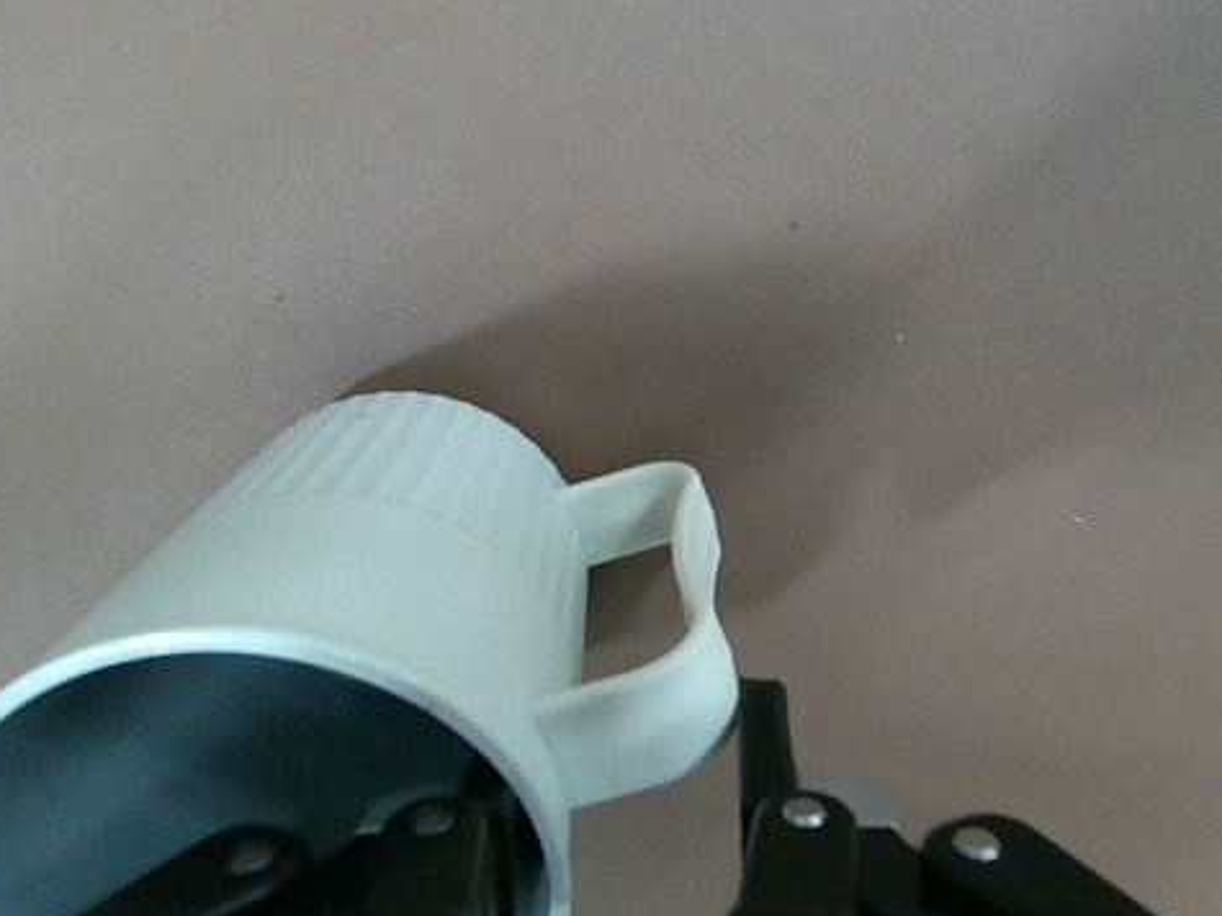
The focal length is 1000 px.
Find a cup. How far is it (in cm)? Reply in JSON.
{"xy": [358, 623], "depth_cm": 12.4}
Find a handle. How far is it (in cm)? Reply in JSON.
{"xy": [629, 732], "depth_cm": 13.3}
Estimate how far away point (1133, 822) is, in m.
0.246
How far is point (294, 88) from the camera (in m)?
0.203
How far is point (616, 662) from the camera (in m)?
0.230
